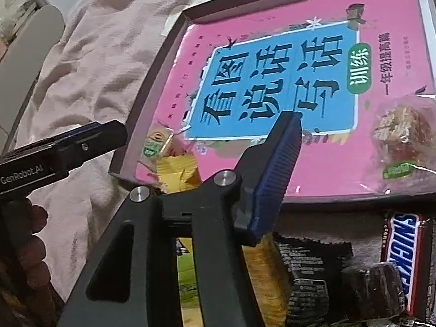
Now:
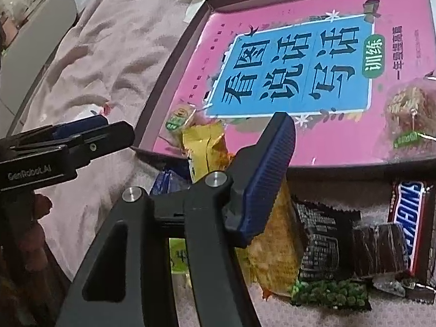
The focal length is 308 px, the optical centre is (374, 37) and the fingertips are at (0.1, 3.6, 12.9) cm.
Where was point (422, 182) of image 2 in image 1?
[418, 215]
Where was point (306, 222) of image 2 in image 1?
[290, 265]
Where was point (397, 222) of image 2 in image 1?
[391, 260]
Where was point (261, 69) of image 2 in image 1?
[240, 85]
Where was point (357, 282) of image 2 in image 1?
[351, 324]
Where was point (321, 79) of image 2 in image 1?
[303, 96]
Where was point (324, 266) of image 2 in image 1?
[313, 311]
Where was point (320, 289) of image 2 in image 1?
out of view
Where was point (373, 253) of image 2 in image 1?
[365, 299]
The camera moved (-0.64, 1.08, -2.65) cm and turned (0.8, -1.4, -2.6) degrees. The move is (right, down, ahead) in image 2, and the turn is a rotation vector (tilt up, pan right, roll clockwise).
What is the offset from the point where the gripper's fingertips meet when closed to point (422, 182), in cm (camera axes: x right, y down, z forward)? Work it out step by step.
Same point in image 1: (418, 215)
Lens distortion: too large to triangulate
Depth by eye ≈ 16.7 cm
Right of the camera ≈ 2.9 cm
Down from the camera ≈ 8.6 cm
From the fingertips = (right, down, depth) - fingertips = (2.9, 8.6, 16.7) - (0.1, 3.6, 12.9) = (2.8, 5.0, 3.8) cm
Between the fingers? no
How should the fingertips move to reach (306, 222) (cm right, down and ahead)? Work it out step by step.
Same point in image 1: (290, 265)
Lens distortion: too large to triangulate
Depth by eye ≈ 14.2 cm
Right of the camera ≈ -3.7 cm
Down from the camera ≈ 10.0 cm
From the fingertips = (right, down, depth) - fingertips = (-3.7, 10.0, 14.2) - (0.1, 3.6, 12.9) = (-3.8, 6.4, 1.3) cm
Between the fingers? no
